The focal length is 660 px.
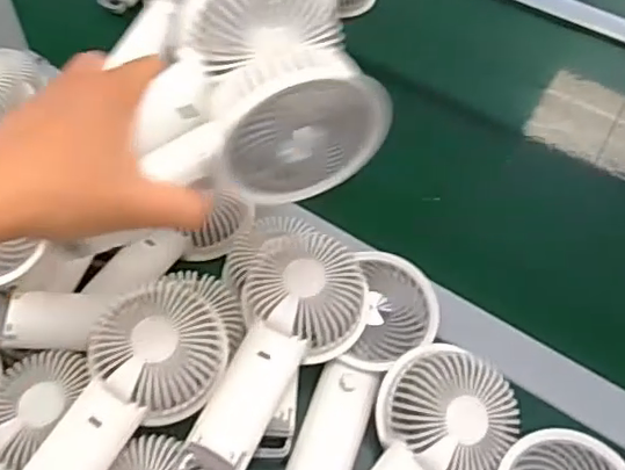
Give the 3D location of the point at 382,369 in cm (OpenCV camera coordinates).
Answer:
(4.7, 9.0, 46.5)

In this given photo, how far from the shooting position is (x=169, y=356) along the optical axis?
416mm

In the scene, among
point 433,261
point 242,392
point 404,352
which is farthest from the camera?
point 433,261

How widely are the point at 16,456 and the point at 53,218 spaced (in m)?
0.207

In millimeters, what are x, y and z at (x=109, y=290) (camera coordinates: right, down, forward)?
(-157, 41, 513)

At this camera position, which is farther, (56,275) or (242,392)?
(56,275)

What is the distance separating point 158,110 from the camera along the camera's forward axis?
0.347 metres

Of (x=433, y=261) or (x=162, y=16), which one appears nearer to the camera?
(x=162, y=16)

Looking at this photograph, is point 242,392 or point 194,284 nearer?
point 242,392

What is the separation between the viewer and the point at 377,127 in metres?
0.350

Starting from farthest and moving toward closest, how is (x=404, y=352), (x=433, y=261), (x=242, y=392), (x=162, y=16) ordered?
1. (x=433, y=261)
2. (x=404, y=352)
3. (x=242, y=392)
4. (x=162, y=16)

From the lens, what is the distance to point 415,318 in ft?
1.586

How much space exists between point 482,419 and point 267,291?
159mm

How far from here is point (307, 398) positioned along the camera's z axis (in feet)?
1.549

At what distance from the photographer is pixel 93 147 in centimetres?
30.3

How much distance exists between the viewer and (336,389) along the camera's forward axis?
46.5 centimetres

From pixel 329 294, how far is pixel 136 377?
133 mm

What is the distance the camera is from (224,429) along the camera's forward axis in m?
0.414

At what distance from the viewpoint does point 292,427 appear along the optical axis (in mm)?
456

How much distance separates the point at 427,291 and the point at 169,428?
0.203 metres

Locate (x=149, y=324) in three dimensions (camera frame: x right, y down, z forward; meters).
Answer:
(-0.103, 0.055, 0.421)

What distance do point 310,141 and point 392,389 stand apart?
0.641ft

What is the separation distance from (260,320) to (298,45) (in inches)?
7.31
